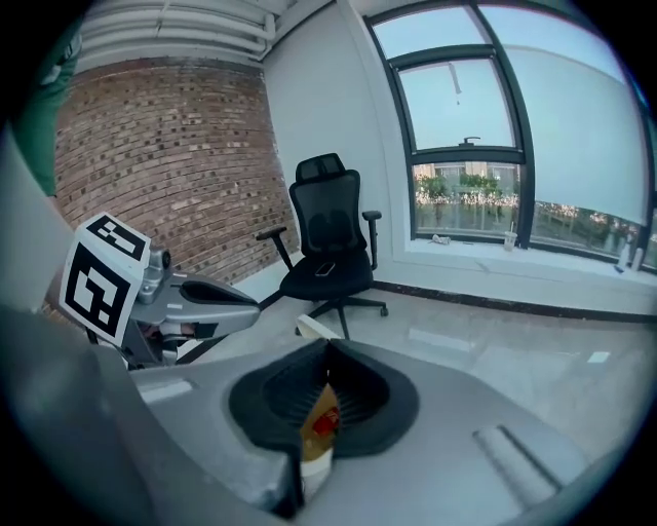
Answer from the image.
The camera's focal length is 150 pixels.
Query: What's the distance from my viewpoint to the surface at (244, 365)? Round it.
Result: Approx. 7 centimetres
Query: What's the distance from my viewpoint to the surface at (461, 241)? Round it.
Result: Approx. 100 centimetres
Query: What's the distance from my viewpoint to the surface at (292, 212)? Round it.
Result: Approx. 159 centimetres
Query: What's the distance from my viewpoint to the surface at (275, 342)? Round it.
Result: Approx. 101 centimetres
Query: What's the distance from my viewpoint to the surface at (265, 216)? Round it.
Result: Approx. 135 centimetres
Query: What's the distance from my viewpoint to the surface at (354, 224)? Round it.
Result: Approx. 103 centimetres
